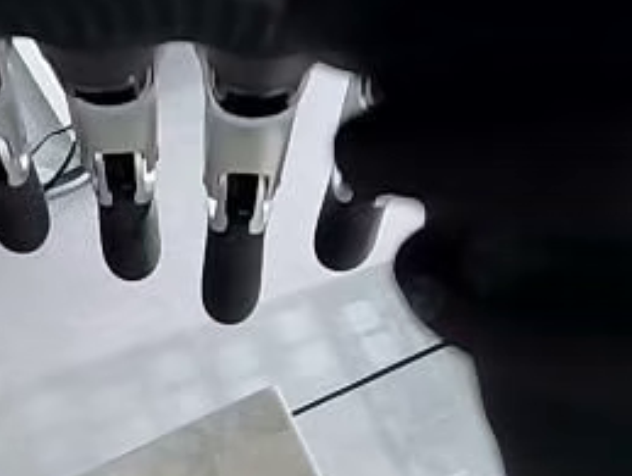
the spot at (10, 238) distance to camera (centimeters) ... 16.1
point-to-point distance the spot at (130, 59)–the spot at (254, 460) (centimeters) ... 18.0
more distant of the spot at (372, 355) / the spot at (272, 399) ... spot at (372, 355)
